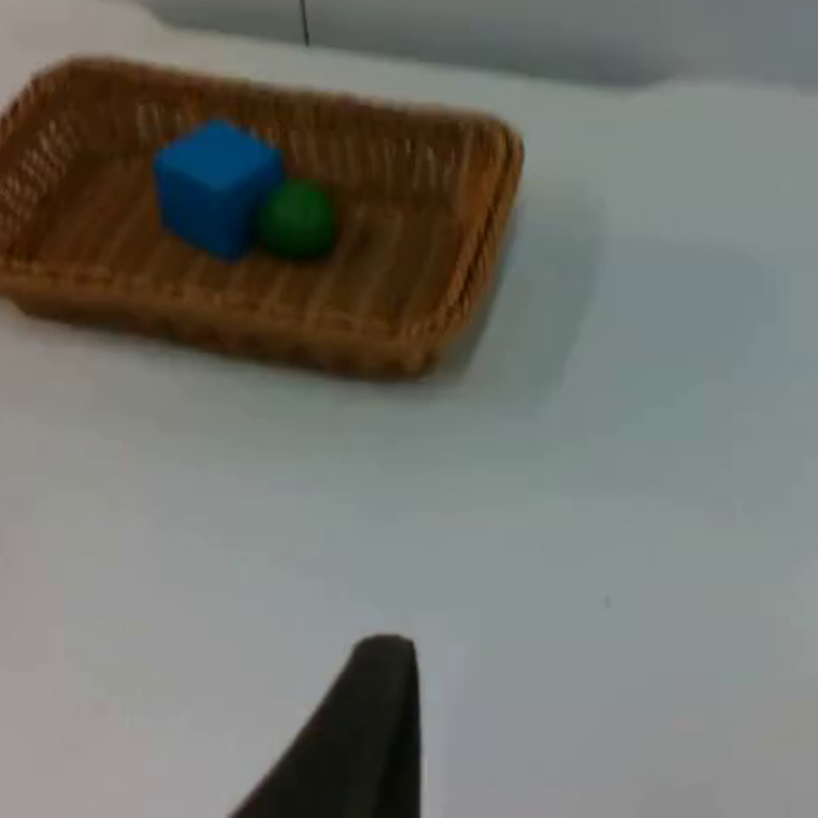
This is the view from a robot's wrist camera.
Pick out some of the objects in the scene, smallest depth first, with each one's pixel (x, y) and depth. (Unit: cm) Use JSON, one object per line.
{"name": "blue cube", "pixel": [211, 182], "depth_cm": 59.5}
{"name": "green ball", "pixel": [297, 220], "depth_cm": 60.9}

